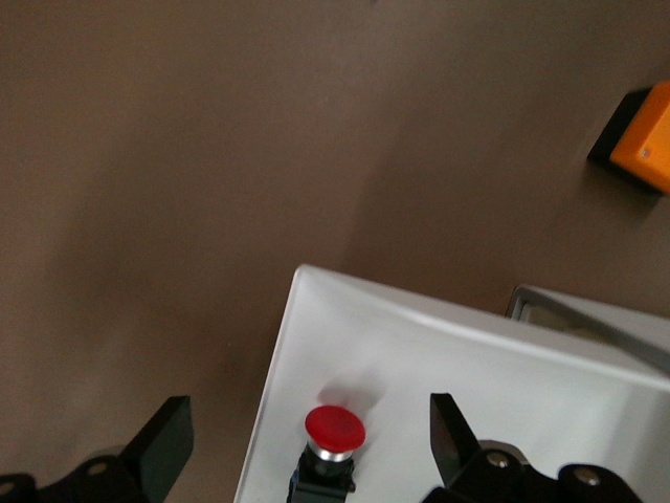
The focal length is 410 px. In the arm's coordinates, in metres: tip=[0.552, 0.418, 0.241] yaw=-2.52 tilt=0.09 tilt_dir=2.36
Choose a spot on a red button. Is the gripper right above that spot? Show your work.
Red button: pixel (336, 430)
Going straight down, the gripper lands at: (316, 314)
Offset right in the image ≈ 0.012 m
Offset up in the image ≈ -0.078 m
Image right, in the arm's axes = (cos(yaw), sin(yaw)) = (cos(-2.52), sin(-2.52)) = (-0.813, -0.582)
Image up, in the arm's axes = (-sin(yaw), cos(yaw)) = (0.582, -0.813)
Move = offset right · image right + offset up · image up = 0.012 · (-0.813, -0.582) + (-0.078) · (0.582, -0.813) = (-0.055, 0.056) m
New position = tip + move = (0.552, 0.418) + (-0.055, 0.056) = (0.497, 0.474) m
Distance to move = √((-0.055)² + 0.056²) = 0.078 m
Lined up (within 0.02 m)? 0.078 ≥ 0.02, so no
